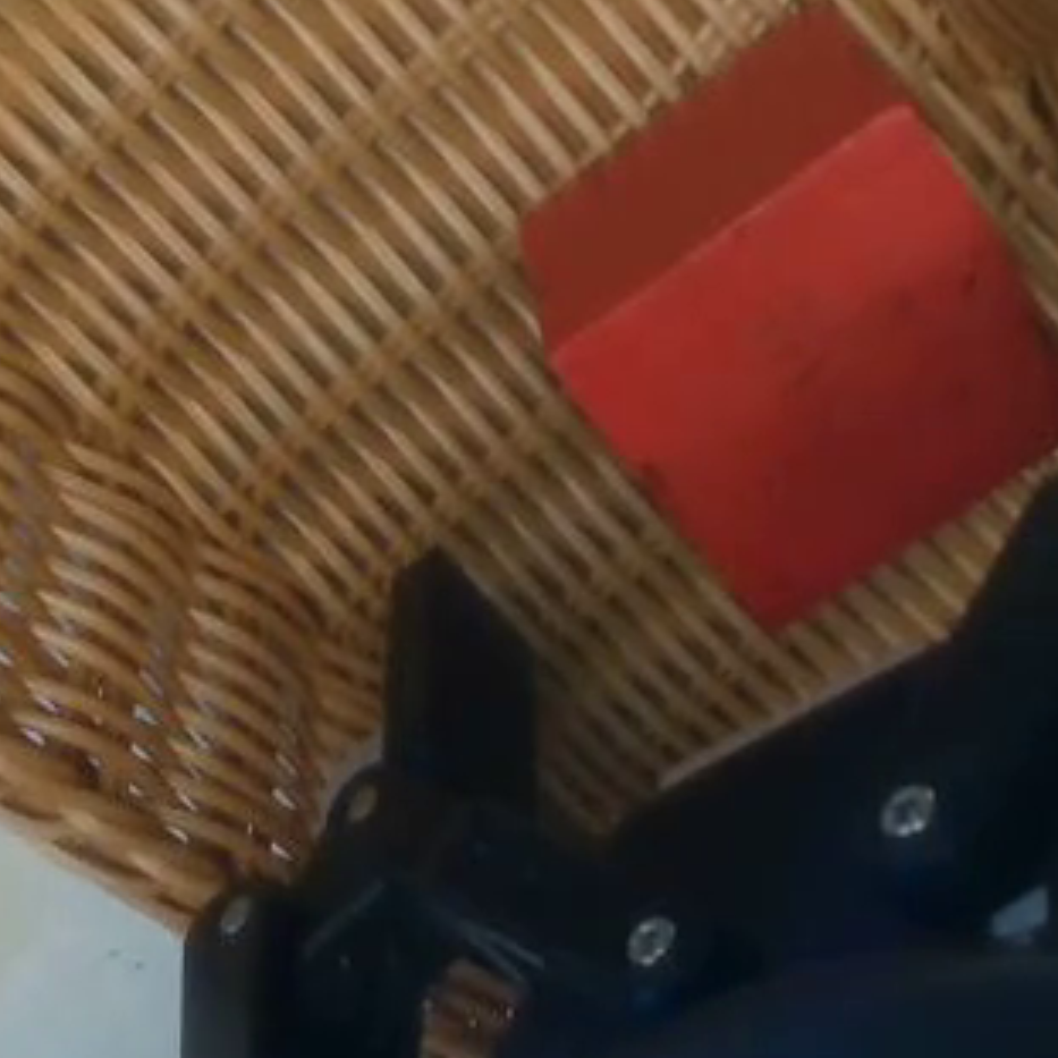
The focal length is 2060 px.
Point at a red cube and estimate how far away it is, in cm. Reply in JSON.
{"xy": [784, 307], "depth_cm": 24.0}
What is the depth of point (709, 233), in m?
0.238
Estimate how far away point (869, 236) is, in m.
0.236
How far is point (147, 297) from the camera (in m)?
0.295
